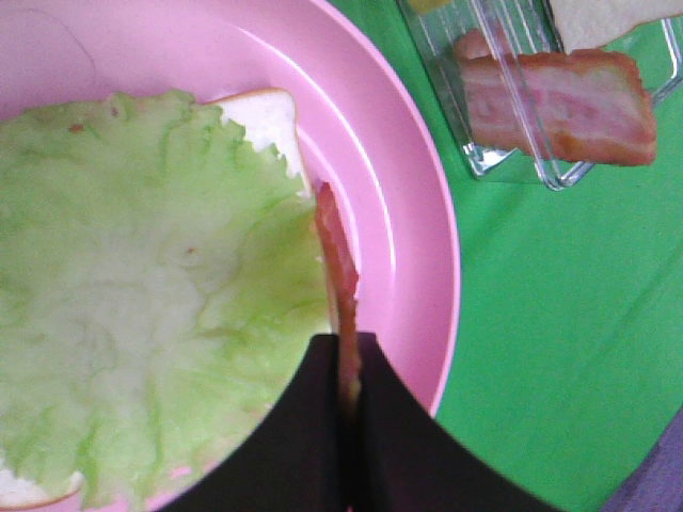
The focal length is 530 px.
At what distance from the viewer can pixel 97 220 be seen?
140mm

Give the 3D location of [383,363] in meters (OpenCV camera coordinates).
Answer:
(0.008, 0.025, 0.101)

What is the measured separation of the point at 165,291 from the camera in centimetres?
14.9

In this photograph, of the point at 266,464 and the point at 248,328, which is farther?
the point at 248,328

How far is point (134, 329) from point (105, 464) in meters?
0.040

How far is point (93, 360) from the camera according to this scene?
0.143 meters

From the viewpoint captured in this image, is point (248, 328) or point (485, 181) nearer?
point (248, 328)

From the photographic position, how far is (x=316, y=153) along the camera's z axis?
0.203 metres

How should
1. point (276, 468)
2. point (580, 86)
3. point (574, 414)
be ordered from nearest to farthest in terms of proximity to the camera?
point (276, 468) < point (580, 86) < point (574, 414)

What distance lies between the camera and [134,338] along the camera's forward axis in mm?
148

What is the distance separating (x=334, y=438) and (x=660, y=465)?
37.7 centimetres

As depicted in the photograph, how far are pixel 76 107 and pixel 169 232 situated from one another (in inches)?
1.62

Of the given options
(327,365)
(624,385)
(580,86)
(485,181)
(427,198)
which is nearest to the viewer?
(327,365)

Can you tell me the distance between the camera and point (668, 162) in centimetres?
36.4

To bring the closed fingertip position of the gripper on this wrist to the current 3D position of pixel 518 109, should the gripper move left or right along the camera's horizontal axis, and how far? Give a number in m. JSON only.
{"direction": "right", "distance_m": 0.072}

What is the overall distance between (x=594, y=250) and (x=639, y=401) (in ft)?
0.364

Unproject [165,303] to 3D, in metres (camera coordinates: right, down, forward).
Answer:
(-0.049, 0.020, 0.150)

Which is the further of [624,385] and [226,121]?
[624,385]

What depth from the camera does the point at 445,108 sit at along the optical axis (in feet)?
0.822

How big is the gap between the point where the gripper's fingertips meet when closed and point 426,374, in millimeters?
100

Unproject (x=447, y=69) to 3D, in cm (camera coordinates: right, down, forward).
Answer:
(4.9, -7.4, 24.0)

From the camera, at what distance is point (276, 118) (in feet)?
0.581

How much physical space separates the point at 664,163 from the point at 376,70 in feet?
0.882

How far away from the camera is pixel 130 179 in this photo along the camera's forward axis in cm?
14.6

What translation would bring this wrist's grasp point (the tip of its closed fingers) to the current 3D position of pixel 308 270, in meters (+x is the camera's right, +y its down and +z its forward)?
(-0.010, -0.019, 0.055)

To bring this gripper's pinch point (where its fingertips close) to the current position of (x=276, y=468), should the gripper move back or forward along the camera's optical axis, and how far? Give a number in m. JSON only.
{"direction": "back", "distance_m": 0.053}

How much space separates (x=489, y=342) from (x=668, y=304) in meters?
0.177
